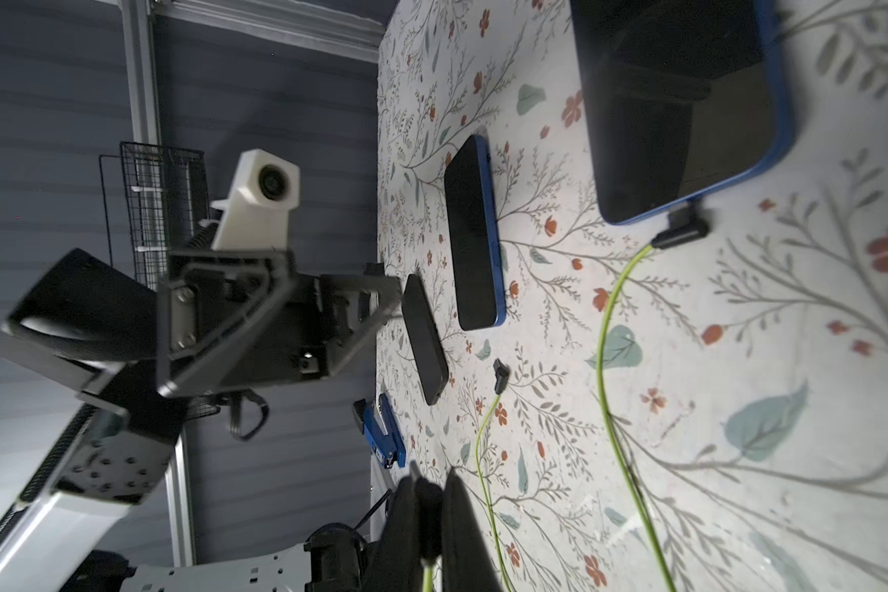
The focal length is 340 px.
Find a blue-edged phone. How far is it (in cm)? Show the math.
Location: (472, 229)
Opposite edges: (463, 143), (483, 327)
Size in pixels = √((483 − 463)² + (327 − 143)²) = 185 px
Physical size ≈ 14.7 cm
Distance from the camera = focal length × physical size / size in pixels = 340 × 14.7 / 185 = 27.0 cm
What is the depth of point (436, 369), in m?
0.378
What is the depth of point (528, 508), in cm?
24.0
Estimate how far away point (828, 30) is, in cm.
9.9
